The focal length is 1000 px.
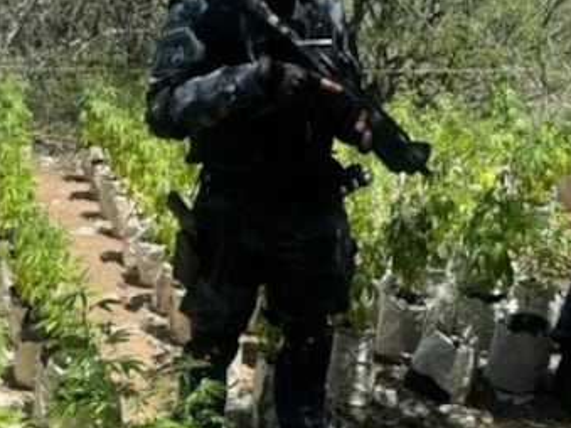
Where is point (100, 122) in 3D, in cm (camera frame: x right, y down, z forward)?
(-134, -67, 720)

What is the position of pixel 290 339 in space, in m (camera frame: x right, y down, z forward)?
(0.01, 0.36, 2.88)

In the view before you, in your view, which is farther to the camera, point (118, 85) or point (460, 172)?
point (118, 85)

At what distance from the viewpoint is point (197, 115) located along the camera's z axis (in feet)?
7.97

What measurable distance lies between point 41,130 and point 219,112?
766 cm

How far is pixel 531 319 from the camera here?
12.6ft

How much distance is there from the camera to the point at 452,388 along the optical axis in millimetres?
3701

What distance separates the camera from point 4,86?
7888 millimetres

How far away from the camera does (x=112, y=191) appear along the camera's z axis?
21.9ft

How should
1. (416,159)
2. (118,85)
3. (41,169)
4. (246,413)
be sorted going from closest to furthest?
1. (416,159)
2. (246,413)
3. (41,169)
4. (118,85)

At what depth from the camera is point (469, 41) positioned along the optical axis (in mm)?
9899

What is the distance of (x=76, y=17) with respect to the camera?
35.8 feet

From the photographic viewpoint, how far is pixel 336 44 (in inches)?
107

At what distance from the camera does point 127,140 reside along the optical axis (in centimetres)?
618

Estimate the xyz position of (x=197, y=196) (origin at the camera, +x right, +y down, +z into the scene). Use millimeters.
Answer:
(-252, -51, 2875)

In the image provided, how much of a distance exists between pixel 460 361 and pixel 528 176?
6.88 ft

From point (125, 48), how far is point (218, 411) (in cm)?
864

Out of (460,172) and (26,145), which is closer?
(460,172)

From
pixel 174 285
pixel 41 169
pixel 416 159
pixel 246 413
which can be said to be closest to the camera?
pixel 416 159

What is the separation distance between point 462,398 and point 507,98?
3661mm

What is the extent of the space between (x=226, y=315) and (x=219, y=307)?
3 centimetres

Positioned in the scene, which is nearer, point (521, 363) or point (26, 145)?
point (521, 363)

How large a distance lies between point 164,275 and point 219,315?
1.97m
